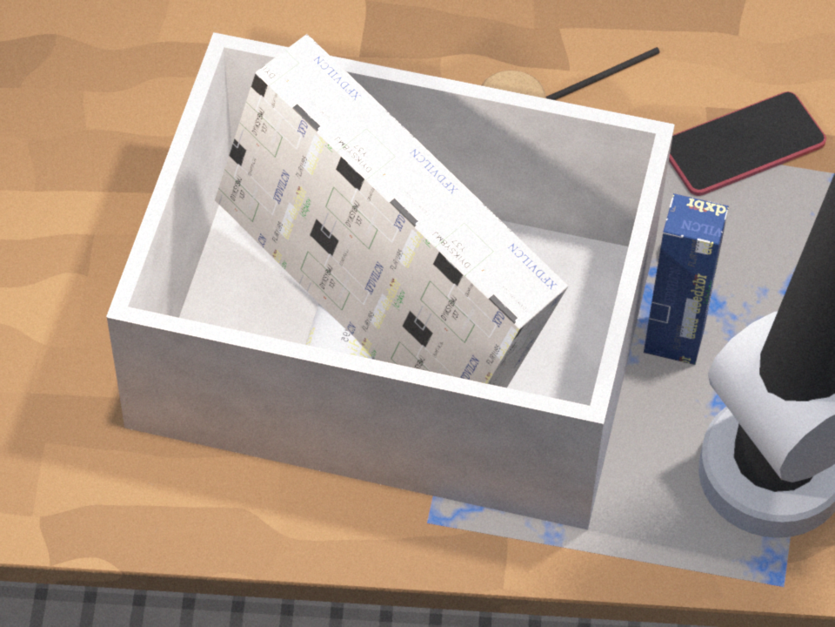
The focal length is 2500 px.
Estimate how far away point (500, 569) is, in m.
2.047
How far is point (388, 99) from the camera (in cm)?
213.3
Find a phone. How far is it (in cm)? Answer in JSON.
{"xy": [744, 143], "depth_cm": 228.2}
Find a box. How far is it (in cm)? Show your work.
Location: (684, 278)
Edges: (656, 273), (712, 284)
Apparent size = √((712 - 656)² + (284 - 273)²) = 57 px
Actual size ≈ 4.7 cm
Distance = focal length · actual size / apparent size = 2500 · 4.7 / 57 = 206.1 cm
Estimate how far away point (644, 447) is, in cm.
211.3
